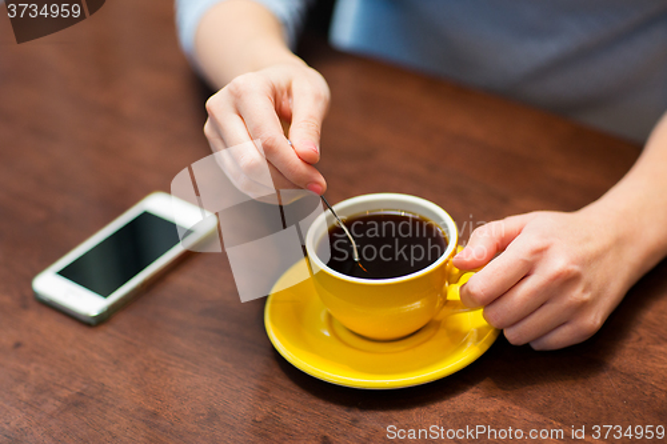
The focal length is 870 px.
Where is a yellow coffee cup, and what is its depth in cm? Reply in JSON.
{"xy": [392, 292], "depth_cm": 49.5}
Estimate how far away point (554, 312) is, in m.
0.510
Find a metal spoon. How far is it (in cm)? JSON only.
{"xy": [342, 226], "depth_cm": 53.8}
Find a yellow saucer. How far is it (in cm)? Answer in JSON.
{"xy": [366, 355], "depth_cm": 52.5}
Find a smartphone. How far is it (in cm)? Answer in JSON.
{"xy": [123, 258], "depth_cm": 60.4}
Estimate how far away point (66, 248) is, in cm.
62.5
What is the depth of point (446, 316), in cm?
54.0
